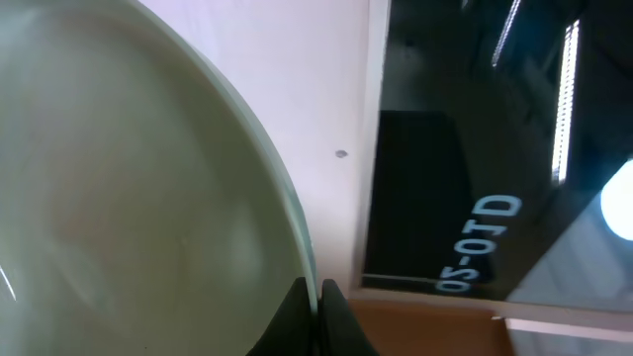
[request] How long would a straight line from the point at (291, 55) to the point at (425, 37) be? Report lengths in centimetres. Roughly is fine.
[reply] Straight line: 18 cm.
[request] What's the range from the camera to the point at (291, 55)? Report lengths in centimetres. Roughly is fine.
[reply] 44 cm.
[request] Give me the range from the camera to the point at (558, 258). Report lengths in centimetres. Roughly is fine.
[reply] Depth: 74 cm.
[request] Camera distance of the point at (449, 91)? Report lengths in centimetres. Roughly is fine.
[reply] I'd estimate 48 cm.
